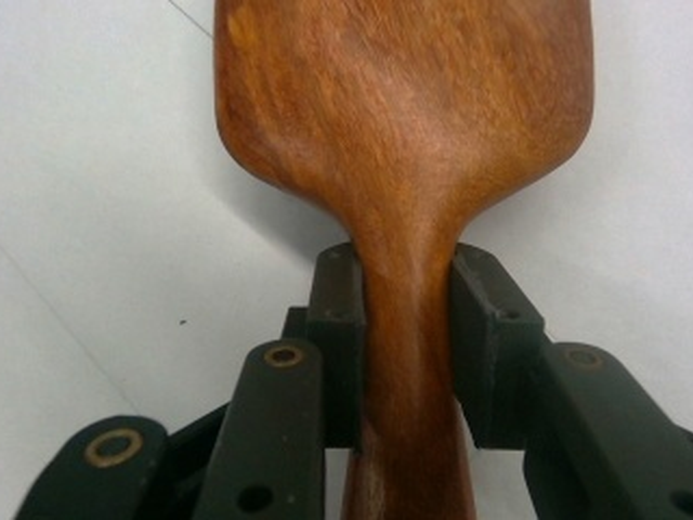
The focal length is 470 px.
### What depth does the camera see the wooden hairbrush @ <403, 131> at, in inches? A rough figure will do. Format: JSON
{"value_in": 3}

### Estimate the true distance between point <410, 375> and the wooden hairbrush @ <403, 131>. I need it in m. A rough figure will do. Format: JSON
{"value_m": 0.04}

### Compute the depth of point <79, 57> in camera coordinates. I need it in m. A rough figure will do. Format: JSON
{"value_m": 0.15}

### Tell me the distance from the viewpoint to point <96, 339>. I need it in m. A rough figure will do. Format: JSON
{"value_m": 0.14}

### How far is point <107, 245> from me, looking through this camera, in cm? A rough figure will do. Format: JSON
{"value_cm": 14}

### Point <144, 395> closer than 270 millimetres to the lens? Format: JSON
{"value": true}

